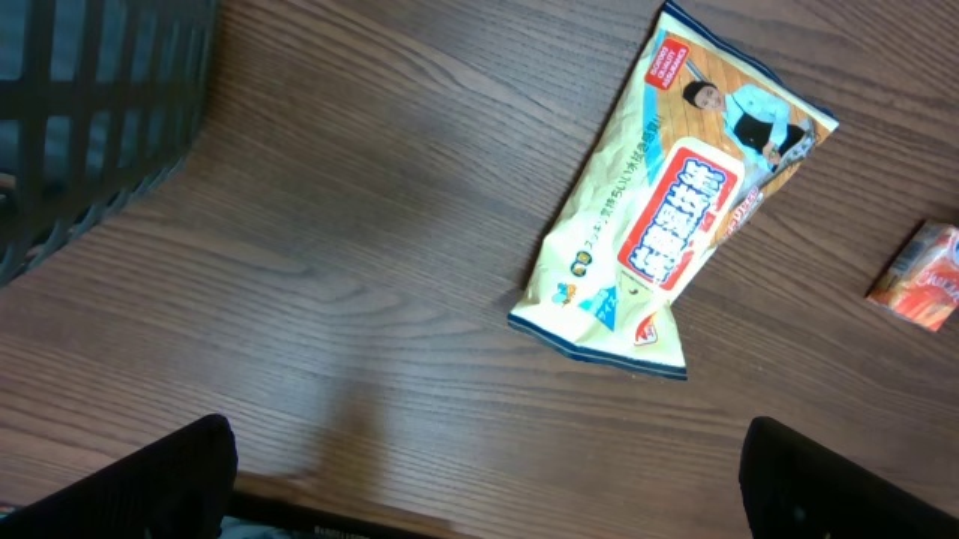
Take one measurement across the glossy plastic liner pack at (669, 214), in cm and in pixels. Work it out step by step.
Real span ≈ 22.7 cm
Opposite edges: (589, 361), (754, 60)
Span in the image = √((754 − 589)² + (361 − 60)²) = 343 px
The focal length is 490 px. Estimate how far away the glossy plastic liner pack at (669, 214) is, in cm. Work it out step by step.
Depth = focal length × real span / span in the image = 490 × 22.7 / 343 = 32.4 cm
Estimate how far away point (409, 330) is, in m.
0.357
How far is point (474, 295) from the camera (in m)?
0.355
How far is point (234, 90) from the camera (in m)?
0.291
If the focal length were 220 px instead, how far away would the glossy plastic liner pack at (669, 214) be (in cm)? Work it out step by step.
Depth = focal length × real span / span in the image = 220 × 22.7 / 343 = 14.6 cm
